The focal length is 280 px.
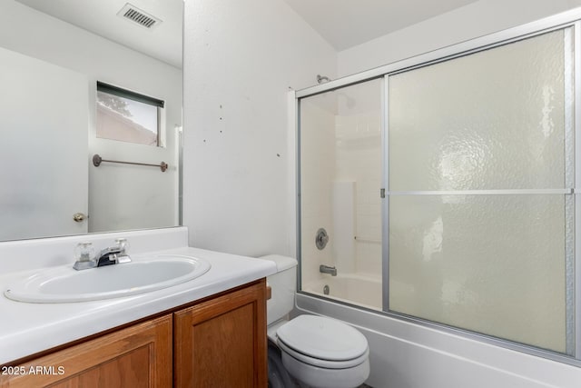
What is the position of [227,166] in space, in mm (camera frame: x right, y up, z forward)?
(-352, 152, 1534)

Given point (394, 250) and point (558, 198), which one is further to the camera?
point (394, 250)

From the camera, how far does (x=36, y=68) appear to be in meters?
0.93

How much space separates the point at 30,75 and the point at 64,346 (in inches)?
35.7

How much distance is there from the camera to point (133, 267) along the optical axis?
0.96m

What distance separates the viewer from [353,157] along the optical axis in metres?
2.59

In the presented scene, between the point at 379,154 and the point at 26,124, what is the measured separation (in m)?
2.25

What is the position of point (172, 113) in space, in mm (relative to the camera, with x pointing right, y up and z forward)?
(-557, 380, 1293)

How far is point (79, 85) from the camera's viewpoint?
1026 millimetres

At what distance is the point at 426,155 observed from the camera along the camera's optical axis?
1519 mm

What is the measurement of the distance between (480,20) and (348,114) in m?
1.16

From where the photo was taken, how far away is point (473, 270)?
1387 mm

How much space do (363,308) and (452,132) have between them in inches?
44.2

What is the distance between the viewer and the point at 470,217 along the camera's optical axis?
1.39 metres

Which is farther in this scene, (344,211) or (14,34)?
(344,211)

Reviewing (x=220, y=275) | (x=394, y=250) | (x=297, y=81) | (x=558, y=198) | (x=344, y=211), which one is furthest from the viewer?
(x=344, y=211)

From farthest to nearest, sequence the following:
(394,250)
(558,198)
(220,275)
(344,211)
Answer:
(344,211) > (394,250) > (558,198) > (220,275)

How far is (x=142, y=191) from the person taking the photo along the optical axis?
1.20 meters

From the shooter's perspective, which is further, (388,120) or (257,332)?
(388,120)

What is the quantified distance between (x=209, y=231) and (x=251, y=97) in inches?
34.0

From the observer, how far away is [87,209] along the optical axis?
3.38 feet

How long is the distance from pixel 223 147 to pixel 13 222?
2.92 ft

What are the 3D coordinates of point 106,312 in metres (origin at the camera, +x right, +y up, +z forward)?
(-0.36, -0.23, 0.54)
